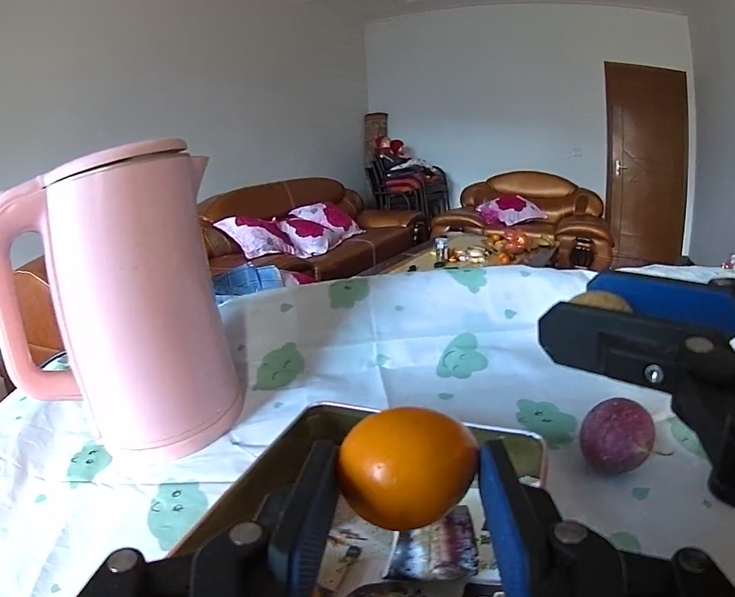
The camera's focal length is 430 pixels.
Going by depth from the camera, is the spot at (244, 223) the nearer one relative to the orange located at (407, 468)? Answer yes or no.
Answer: No
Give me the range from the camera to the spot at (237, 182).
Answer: 3.06 metres
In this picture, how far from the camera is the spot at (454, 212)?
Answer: 3.67 metres
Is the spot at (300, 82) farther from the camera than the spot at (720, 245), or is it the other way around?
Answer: The spot at (300, 82)
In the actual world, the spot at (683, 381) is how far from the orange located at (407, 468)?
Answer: 0.07 metres
